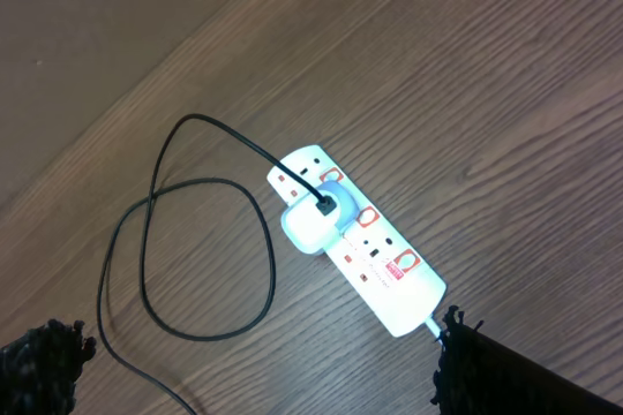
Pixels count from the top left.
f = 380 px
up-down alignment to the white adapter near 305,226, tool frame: down by 3.5 inches
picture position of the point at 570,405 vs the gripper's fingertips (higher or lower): lower
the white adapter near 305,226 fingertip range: 10.0 inches
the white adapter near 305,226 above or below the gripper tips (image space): above
